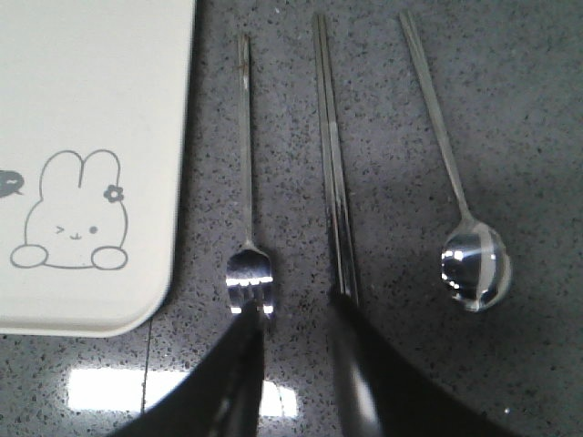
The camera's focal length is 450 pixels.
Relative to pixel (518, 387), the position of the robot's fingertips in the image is higher.
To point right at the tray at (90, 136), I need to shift 12.4 cm left and 1.6 cm up.
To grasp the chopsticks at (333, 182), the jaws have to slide right.
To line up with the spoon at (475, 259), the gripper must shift right.
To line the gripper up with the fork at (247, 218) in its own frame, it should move 2.8 cm left and 2.5 cm down.
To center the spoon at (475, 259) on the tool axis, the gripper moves 9.5 cm right and 3.9 cm down.
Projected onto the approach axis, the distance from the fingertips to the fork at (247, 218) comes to 13.9 cm.
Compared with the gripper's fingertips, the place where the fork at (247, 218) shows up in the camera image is higher.
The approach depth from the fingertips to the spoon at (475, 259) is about 11.8 cm.
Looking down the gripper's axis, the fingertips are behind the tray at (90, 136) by 17.2 cm.
